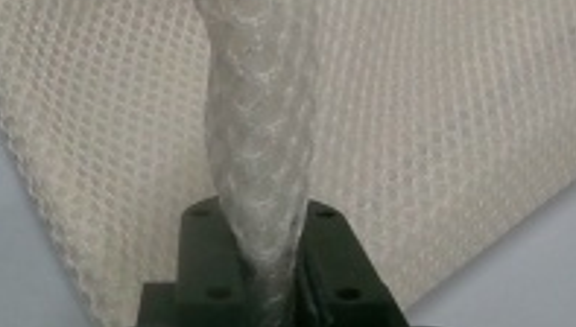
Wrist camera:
line length the surface at (355, 156) to the surface at (533, 272)	7 cm
lens-to-surface at (527, 147) distance	20 cm
larger camera distance the surface at (533, 272) or the surface at (285, 258)	The surface at (533, 272)
the surface at (524, 313) camera depth	19 cm
